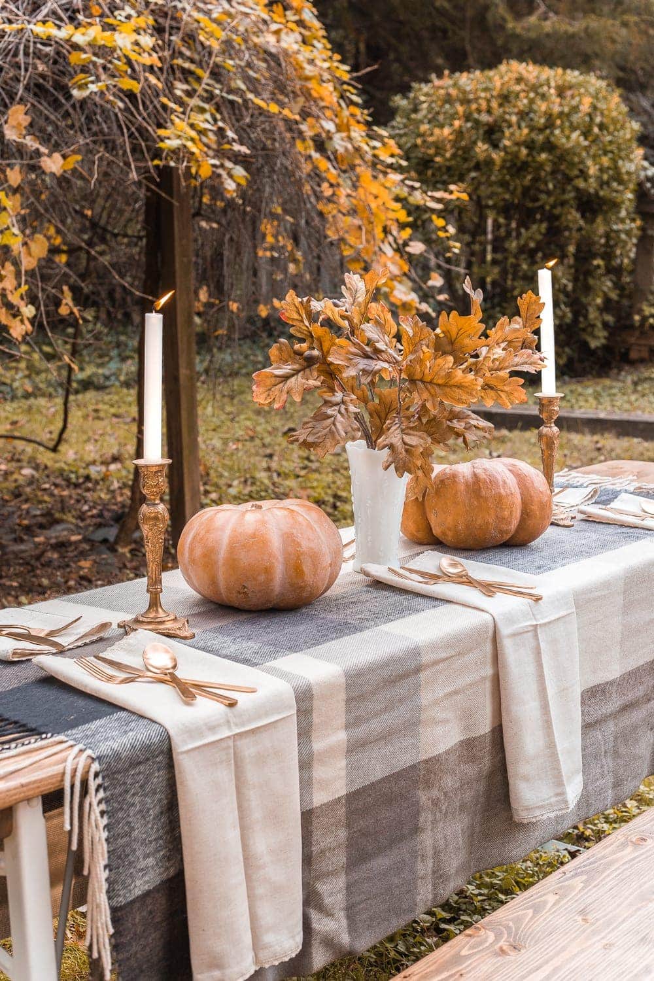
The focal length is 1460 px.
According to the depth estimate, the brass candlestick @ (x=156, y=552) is 2.0 m from the camera.
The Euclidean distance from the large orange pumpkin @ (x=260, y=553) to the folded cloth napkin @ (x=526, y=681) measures 0.4 m.
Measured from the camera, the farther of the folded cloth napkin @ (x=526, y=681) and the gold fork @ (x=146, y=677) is the folded cloth napkin.
